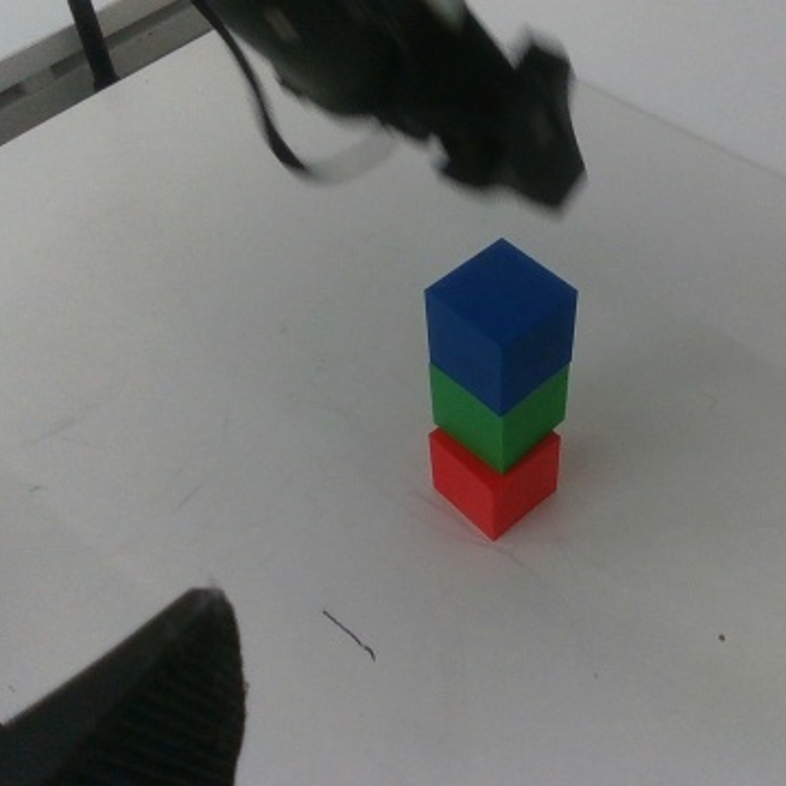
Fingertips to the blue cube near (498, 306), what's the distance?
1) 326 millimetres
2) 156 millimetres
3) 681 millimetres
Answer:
1) 326 millimetres
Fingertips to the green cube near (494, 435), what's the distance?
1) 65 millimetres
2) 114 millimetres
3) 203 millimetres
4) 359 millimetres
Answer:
4) 359 millimetres
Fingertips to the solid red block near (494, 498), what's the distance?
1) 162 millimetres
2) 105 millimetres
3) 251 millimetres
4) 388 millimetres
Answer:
4) 388 millimetres
